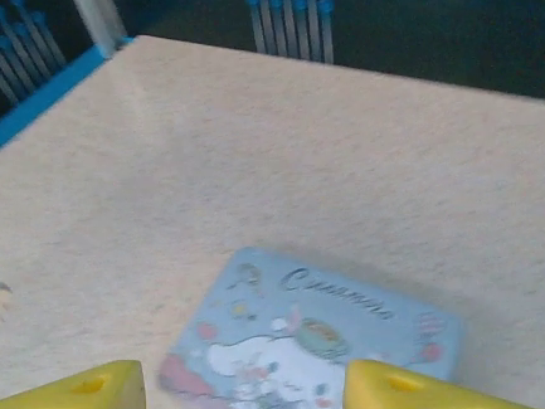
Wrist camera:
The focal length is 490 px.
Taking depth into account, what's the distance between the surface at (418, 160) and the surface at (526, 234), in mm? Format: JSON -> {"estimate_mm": 131}
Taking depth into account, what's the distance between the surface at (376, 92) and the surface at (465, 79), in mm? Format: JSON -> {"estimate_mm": 101}
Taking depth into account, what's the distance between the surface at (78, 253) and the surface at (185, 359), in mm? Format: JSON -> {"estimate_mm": 245}
